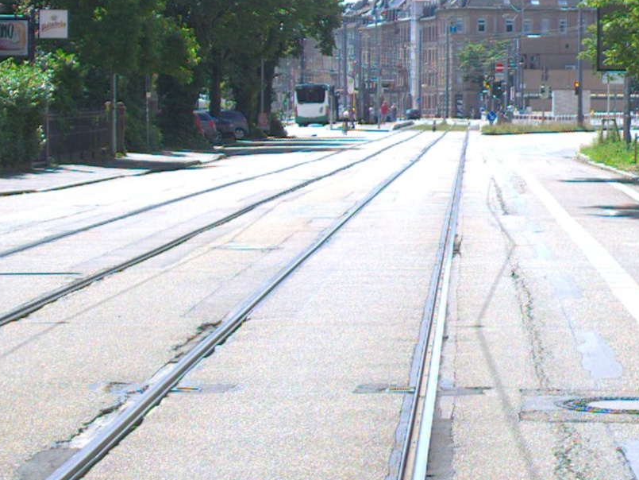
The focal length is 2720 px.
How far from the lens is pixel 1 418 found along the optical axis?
13.6 meters

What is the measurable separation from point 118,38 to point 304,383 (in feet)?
207

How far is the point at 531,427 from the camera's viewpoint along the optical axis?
13344 mm

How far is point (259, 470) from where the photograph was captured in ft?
38.6

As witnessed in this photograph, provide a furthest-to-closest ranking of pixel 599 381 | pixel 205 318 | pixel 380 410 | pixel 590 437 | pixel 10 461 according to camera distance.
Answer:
pixel 205 318
pixel 599 381
pixel 380 410
pixel 590 437
pixel 10 461

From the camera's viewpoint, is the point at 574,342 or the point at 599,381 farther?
the point at 574,342

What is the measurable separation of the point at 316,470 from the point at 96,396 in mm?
3058

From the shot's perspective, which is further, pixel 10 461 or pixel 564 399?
pixel 564 399

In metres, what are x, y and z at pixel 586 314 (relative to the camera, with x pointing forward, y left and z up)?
(19.93, -1.95, -0.55)

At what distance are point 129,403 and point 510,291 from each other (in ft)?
28.6

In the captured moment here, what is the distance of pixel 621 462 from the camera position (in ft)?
39.2

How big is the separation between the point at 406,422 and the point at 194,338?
15.8ft

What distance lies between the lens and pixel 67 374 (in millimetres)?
15645

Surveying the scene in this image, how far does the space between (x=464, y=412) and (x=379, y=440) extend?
123 centimetres

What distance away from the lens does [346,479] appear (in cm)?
1133

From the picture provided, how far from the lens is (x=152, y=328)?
1869cm

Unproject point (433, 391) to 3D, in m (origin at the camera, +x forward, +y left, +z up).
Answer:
(15.01, -0.63, -0.83)

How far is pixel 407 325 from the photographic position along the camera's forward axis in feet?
62.6

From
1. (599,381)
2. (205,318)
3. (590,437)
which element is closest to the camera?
(590,437)

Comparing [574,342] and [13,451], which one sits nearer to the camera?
[13,451]

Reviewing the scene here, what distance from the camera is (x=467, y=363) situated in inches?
647

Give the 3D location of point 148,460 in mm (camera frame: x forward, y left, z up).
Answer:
(12266, 760, -975)

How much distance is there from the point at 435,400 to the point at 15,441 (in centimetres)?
286
